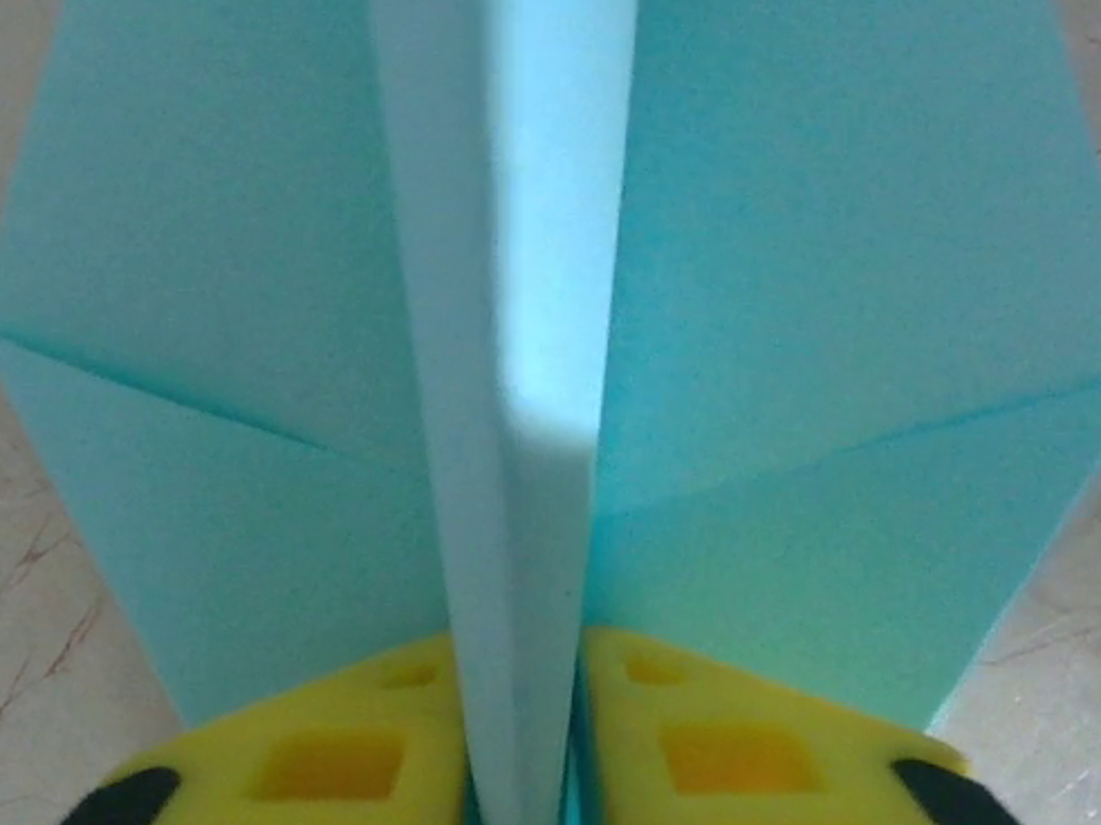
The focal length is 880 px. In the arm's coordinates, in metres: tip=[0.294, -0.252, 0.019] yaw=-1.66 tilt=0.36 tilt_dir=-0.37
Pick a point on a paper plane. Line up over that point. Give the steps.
Paper plane: at (828, 249)
Going straight down, the gripper lands at: (530, 674)
Offset right in the image ~ 0.029 m
Offset up in the image ~ 0.044 m
Image right, in the arm's axes = (cos(yaw), sin(yaw)) = (cos(-1.66), sin(-1.66)) = (-0.089, -0.996)
Image up, in the arm's axes = (-sin(yaw), cos(yaw)) = (0.996, -0.089)
Move = offset right * image right + offset up * image up = 0.029 * (-0.089, -0.996) + 0.044 * (0.996, -0.089) = (0.041, -0.033) m
New position = tip + move = (0.294, -0.252) + (0.041, -0.033) = (0.335, -0.285) m
Distance to move = sqrt(0.041**2 + (-0.033)**2) = 0.053 m
Lined up already (within 0.02 m)? 0.053 >= 0.02, so no
